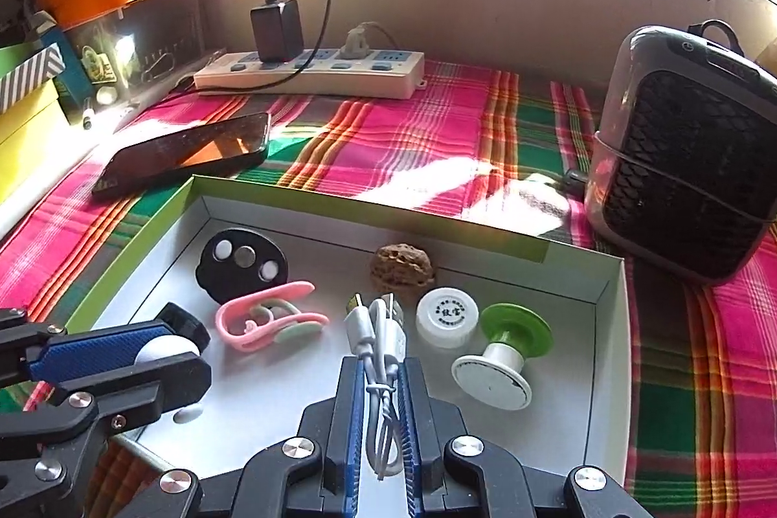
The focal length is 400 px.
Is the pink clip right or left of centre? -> left
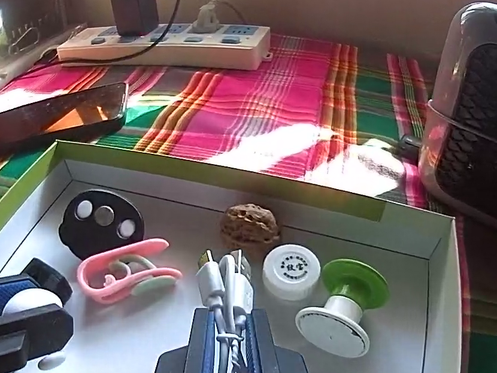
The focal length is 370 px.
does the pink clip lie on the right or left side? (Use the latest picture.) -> left
